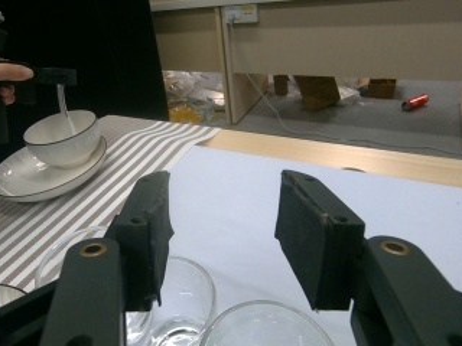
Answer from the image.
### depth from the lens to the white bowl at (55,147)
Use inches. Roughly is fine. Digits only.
18

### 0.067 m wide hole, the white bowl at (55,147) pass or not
No

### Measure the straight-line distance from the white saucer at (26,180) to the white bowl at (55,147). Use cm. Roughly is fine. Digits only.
10

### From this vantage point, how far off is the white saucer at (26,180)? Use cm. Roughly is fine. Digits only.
50

